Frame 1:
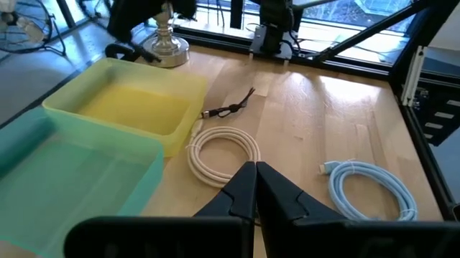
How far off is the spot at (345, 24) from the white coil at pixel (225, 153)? 325.4 centimeters
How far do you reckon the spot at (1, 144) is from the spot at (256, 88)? 50.7 centimeters
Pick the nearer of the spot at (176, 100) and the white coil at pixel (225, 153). the white coil at pixel (225, 153)
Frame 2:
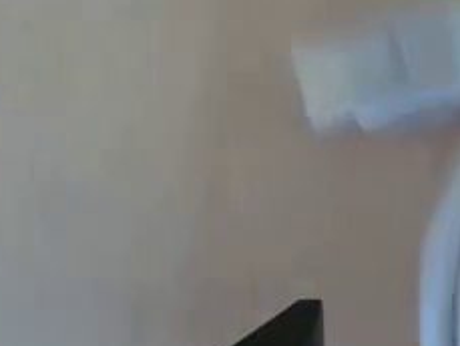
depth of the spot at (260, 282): 13.2 centimeters
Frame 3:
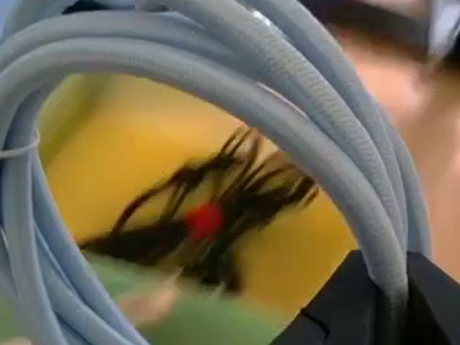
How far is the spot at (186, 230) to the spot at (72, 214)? 8.9 centimeters
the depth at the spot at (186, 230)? 36.3 centimeters
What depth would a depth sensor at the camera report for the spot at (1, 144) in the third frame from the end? 37.2 centimeters
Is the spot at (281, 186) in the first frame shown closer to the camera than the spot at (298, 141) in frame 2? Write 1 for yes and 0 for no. 1
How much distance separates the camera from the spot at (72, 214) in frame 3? 39.4 centimeters
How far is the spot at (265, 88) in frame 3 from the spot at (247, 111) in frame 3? 0.5 centimeters
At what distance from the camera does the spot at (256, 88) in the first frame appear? 59.8 centimeters
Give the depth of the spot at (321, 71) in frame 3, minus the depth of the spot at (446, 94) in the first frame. -55.6 centimeters
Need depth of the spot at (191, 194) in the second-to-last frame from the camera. 13.7 centimeters
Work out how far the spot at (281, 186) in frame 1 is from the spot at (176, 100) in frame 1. 49.5 centimeters
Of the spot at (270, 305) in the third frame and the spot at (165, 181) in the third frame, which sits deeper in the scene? the spot at (165, 181) in the third frame
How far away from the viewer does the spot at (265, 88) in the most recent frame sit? 8.0 centimeters
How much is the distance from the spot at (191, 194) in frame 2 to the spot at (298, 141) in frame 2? 2.4 centimeters
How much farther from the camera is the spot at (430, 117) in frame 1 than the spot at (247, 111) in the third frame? 61.4 centimeters
